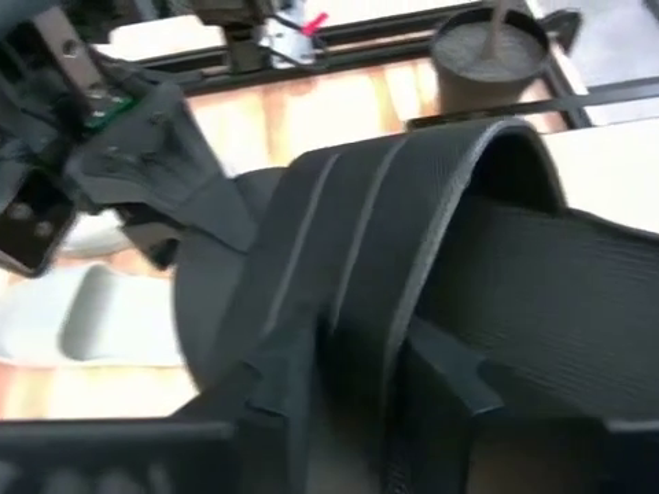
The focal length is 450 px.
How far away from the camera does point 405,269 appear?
0.305 ft

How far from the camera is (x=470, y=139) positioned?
9.9cm

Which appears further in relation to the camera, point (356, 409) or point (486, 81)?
point (486, 81)

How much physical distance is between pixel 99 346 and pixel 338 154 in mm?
384

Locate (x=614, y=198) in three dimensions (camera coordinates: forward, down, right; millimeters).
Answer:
(310, -34, 196)

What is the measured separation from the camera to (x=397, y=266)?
95 mm

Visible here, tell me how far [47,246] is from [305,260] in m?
0.15

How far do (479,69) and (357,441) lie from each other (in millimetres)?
451

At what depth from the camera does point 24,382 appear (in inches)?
17.08

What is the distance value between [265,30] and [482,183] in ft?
1.72

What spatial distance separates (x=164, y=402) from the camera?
414 mm

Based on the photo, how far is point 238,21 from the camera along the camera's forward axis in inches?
20.52

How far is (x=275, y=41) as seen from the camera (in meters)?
0.58

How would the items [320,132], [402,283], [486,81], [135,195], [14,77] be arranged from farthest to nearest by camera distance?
[320,132] > [486,81] > [135,195] > [14,77] > [402,283]

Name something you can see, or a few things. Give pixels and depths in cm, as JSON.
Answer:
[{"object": "wide strap", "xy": [365, 349], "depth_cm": 9.4}]

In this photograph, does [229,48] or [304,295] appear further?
[229,48]

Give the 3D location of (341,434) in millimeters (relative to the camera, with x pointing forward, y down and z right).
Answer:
(99, 42, 3)

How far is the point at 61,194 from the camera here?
8.05 inches
